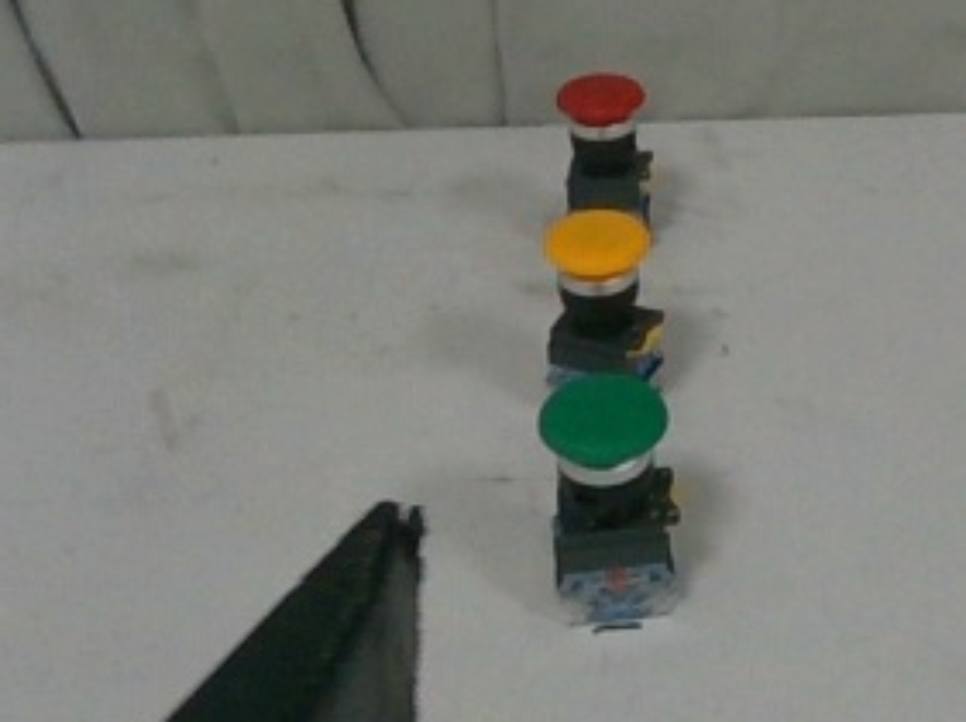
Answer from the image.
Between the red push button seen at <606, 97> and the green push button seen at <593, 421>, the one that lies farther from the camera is the red push button.
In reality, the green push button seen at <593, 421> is 4 centimeters wide.
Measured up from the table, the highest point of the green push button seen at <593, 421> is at 7 centimeters.
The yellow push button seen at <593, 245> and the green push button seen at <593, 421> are 10 centimeters apart.
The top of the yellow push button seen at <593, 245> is 7 centimeters above the table.
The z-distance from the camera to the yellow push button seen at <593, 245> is 49 centimeters.
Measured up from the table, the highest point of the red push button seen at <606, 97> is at 7 centimeters.
